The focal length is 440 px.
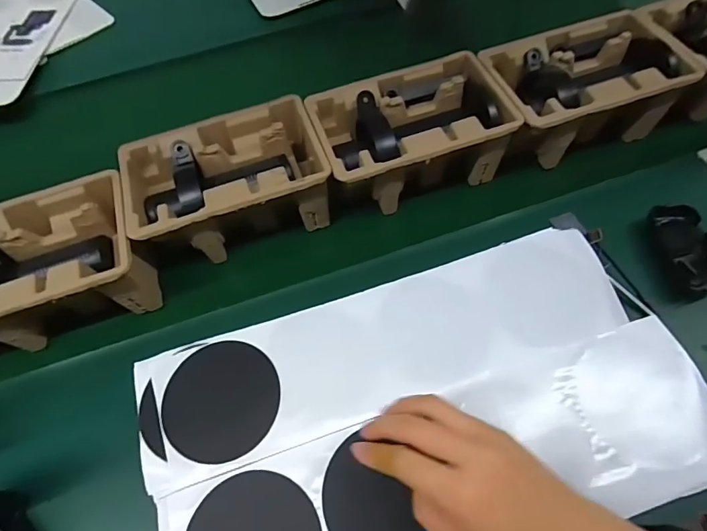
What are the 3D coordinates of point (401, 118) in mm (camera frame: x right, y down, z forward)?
(59, -182, 546)

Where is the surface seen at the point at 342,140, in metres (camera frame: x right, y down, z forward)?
(-0.015, -0.160, 0.566)

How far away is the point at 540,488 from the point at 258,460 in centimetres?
19.5

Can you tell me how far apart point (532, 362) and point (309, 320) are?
18.7 cm

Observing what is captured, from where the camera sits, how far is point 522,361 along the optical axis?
0.356 m

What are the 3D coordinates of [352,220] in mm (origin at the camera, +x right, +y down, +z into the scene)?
(-2, -60, 580)

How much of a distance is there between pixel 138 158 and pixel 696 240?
64.4 cm

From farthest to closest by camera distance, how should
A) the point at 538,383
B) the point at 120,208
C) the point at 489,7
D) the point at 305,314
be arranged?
the point at 489,7
the point at 120,208
the point at 305,314
the point at 538,383

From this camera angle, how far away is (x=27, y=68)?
0.743 m

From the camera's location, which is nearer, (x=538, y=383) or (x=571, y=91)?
(x=538, y=383)

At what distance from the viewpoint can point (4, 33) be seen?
31.53 inches

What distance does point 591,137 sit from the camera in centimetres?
58.5

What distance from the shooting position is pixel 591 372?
13.30 inches

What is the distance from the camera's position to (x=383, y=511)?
300mm

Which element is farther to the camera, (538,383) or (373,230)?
(373,230)

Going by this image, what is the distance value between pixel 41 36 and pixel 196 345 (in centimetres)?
75.8

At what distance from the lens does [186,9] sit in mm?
828

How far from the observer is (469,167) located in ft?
1.885

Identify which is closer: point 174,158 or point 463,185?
point 174,158

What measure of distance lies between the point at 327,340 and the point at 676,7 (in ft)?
2.032

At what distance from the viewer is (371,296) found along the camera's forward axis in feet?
1.291

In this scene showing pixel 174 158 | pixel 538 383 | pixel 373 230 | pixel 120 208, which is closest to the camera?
pixel 538 383

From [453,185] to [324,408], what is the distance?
360 millimetres
